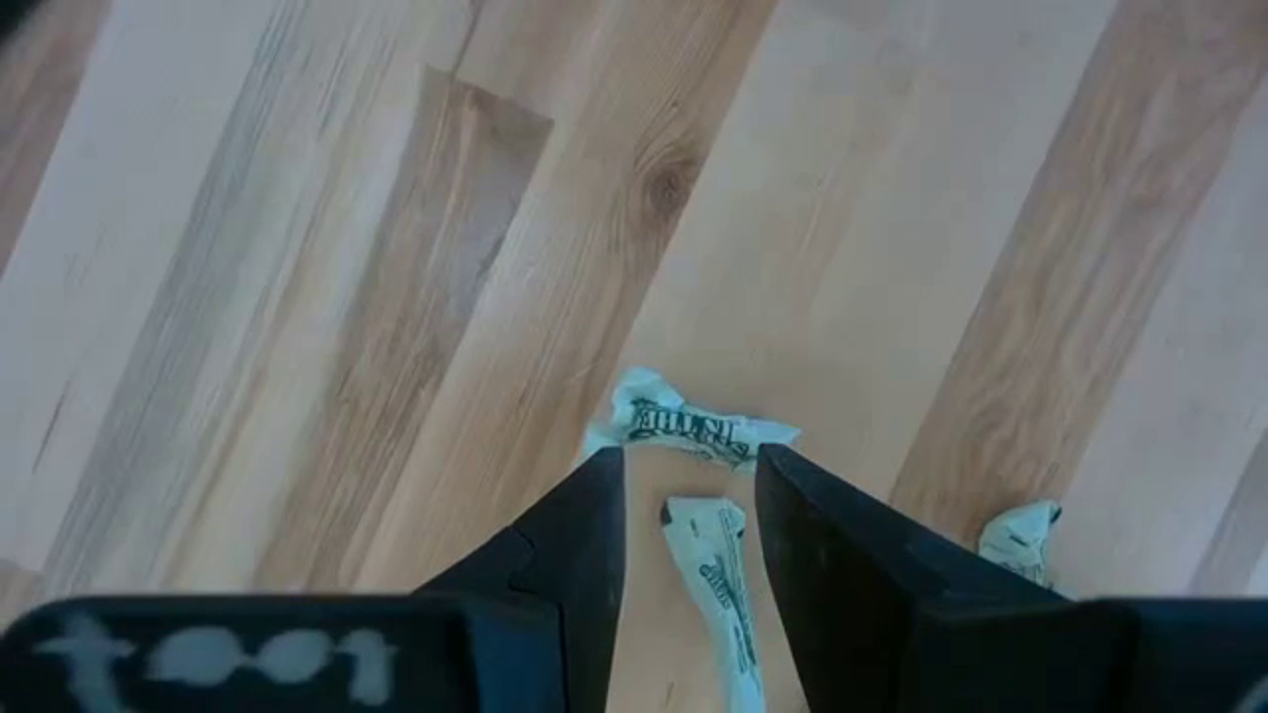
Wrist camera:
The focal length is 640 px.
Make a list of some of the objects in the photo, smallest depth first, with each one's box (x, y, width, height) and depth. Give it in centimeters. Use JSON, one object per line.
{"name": "light green candy wrapper", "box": [979, 501, 83, 87], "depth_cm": 17.7}
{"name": "light green candy wrapper", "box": [579, 366, 221, 109], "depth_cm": 17.9}
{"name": "light green candy wrapper", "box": [662, 497, 103, 216], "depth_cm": 17.9}

